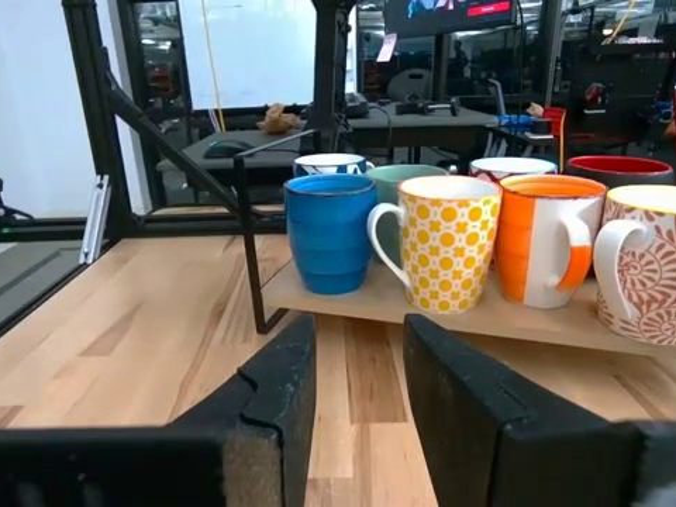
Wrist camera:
### Tell me if the point at (649,34) is farther away than the mugs located at (454,241).
yes

### how far away is the point at (582,172) from the point at (675,100)
Use a full sentence.
The point at (675,100) and the point at (582,172) sit about 2.32 m from each other.

### I'd like the distance from the camera to the point at (459,299). Use a full sentence.
The camera sees the point at (459,299) at a depth of 0.39 m.

